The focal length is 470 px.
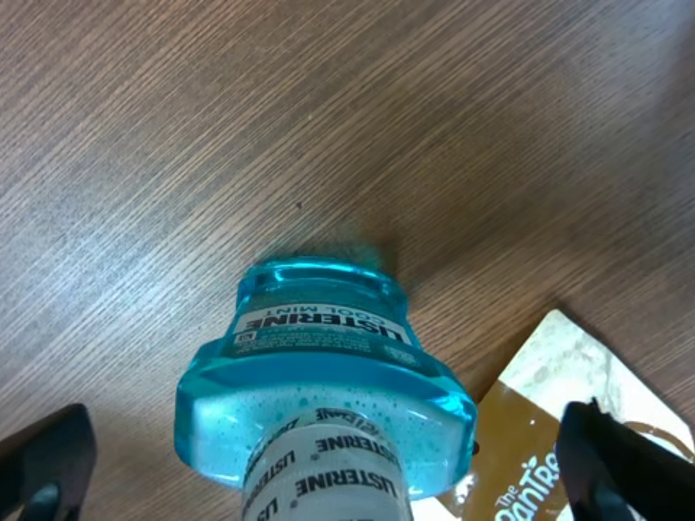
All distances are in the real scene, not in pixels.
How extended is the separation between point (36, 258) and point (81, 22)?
115 millimetres

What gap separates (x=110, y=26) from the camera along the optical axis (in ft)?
0.680

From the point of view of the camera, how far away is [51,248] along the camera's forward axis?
0.745 ft

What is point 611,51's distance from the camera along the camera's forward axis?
0.726 ft

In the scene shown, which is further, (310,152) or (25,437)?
(310,152)

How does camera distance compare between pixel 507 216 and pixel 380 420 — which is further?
pixel 507 216

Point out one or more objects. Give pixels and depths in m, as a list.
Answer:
- Listerine bottle (325, 388): 0.106 m

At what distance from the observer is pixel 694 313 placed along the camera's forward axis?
0.252 metres

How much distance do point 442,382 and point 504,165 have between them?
0.144 metres

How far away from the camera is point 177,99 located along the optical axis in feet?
0.707

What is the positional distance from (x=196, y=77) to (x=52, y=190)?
89 mm

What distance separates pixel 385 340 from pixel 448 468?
3.6cm

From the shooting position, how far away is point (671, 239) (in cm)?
24.3

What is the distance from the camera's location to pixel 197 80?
0.214m

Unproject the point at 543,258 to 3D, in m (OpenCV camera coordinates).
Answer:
(0.099, -0.001, 0.241)

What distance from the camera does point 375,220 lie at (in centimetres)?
23.3

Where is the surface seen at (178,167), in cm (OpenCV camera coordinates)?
(-8.1, -4.5, 22.2)

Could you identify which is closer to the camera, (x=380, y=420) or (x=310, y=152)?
(x=380, y=420)
